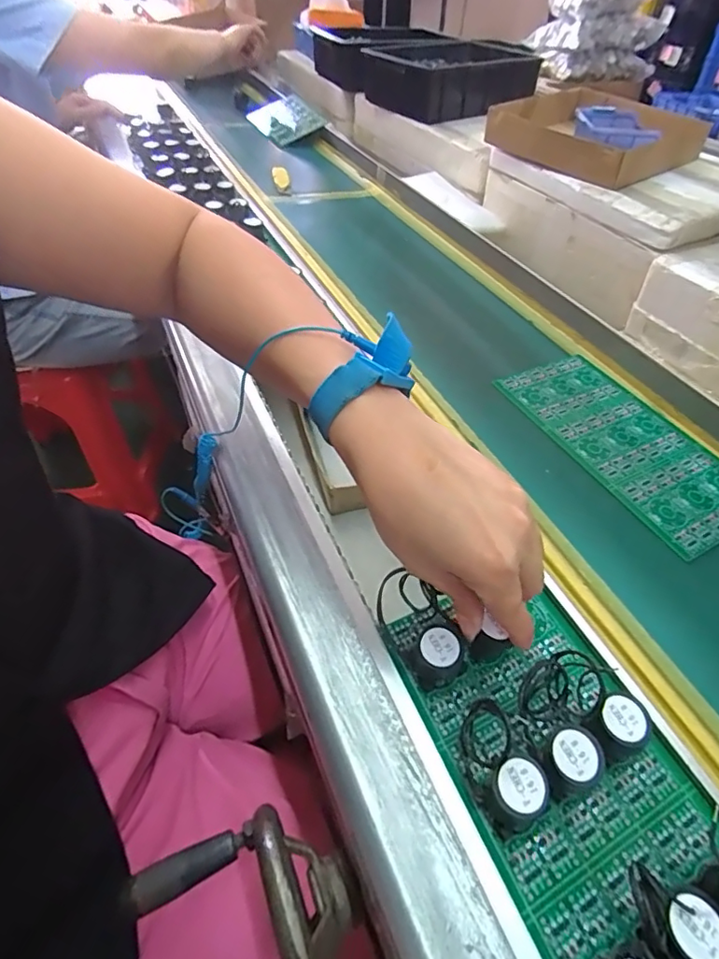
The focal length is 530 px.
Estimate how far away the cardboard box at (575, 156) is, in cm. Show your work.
Opposite edges: (492, 108), (686, 164)
Real size ~ 28.8 cm
Size in pixels = sqrt((686 - 492)**2 + (164 - 108)**2) = 202 px
Depth = focal length * real size / size in pixels = 530 * 28.8 / 202 = 75.6 cm
